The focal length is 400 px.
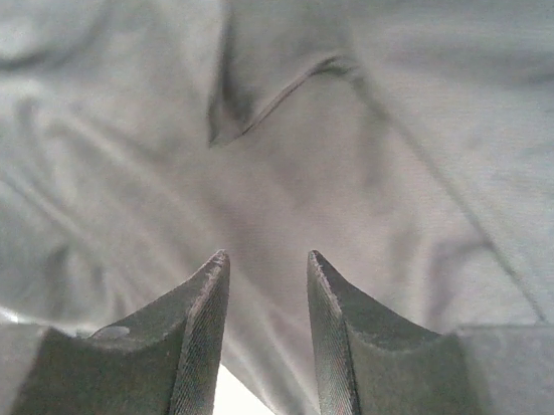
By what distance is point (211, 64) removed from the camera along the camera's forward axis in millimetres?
176

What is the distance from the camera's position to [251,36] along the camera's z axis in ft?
0.54

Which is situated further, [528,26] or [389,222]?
[389,222]

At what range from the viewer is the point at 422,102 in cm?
15.8

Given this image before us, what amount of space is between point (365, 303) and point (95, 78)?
0.17 m

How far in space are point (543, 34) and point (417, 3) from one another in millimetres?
45

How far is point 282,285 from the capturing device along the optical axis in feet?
0.71

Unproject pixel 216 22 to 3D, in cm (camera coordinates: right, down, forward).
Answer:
(-2.6, -7.9, 16.7)

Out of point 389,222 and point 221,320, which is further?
point 389,222

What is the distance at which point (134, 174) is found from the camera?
21.2cm

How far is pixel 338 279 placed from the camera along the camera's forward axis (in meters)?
0.11

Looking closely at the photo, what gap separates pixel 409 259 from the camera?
0.623ft

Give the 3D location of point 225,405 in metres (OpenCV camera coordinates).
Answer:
(-0.036, 0.140, 0.277)

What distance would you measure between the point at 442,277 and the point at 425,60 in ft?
0.33

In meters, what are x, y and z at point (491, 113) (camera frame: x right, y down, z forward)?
(0.083, -0.037, 0.154)

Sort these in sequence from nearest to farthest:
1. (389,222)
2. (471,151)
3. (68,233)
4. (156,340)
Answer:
1. (156,340)
2. (471,151)
3. (389,222)
4. (68,233)

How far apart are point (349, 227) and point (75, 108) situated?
0.15 m

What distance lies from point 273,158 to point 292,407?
0.559 ft

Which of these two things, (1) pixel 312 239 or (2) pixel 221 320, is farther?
(1) pixel 312 239

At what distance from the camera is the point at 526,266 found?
0.574 ft

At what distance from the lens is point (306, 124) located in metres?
0.18

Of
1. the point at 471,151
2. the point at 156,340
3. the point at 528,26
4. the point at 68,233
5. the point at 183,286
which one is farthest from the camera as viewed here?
the point at 68,233

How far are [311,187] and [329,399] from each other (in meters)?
0.11
